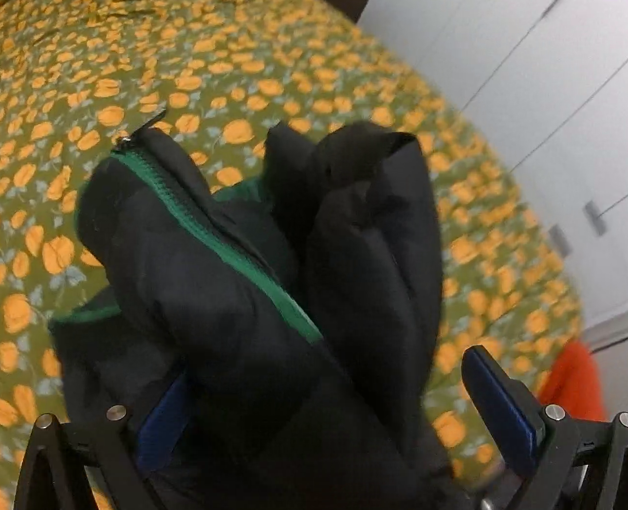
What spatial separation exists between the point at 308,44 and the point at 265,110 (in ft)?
1.11

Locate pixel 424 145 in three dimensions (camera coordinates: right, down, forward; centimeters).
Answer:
(21.3, -21.5, 53.1)

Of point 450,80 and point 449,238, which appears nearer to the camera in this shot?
point 449,238

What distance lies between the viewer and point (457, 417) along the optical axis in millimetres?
314

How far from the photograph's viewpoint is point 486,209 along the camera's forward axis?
516 millimetres

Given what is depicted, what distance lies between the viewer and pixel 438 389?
331 millimetres

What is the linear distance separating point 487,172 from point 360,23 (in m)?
1.72

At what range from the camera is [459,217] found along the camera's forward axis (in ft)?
1.59

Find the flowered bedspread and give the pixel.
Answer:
(93,85)

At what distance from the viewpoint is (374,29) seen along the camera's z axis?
4.887 ft

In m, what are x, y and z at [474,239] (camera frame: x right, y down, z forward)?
(0.280, -0.029, 0.471)

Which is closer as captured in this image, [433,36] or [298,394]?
[298,394]

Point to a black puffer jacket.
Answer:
(259,290)

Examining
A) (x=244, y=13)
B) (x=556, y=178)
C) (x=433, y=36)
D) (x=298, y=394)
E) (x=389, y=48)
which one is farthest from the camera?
(x=389, y=48)

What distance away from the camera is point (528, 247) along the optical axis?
0.52m

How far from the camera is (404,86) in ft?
2.03

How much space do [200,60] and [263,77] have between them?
5.73 inches

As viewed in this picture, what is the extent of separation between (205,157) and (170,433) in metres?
0.38

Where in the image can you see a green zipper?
(233, 257)

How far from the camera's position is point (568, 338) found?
0.41 m
